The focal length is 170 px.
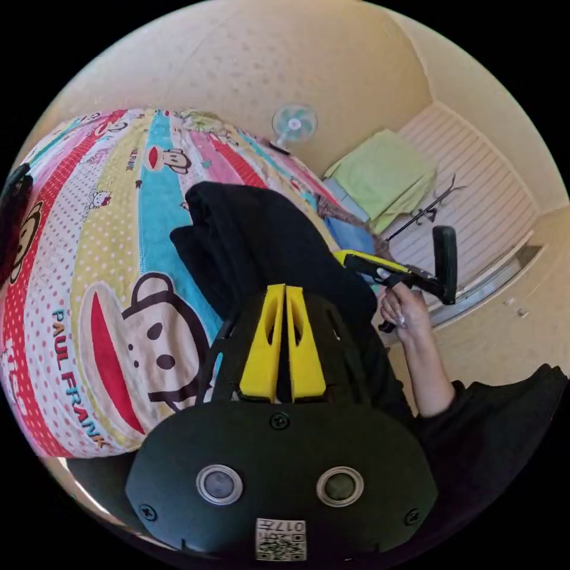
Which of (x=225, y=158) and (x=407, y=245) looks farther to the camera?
(x=407, y=245)

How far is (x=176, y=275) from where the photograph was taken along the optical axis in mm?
229

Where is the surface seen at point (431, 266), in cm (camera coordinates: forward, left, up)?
(190.5, -208.8, 38.0)

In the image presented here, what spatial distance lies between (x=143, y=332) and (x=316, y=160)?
2512mm

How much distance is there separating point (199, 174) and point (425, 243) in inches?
107.11

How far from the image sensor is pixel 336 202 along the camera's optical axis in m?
1.063

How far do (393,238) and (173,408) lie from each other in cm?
279.1

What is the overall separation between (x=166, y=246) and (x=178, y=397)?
0.239 metres

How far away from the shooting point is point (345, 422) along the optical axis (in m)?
0.045

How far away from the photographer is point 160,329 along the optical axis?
173mm

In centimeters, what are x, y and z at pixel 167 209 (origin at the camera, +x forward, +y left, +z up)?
(28.1, 26.3, 17.8)

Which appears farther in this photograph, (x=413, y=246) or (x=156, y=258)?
(x=413, y=246)

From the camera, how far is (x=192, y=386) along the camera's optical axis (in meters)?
0.165

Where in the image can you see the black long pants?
(261, 243)

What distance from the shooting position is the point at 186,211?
1.024ft

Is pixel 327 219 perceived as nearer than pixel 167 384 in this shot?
No

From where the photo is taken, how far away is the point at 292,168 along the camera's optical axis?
1015 mm

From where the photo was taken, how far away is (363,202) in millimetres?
1872
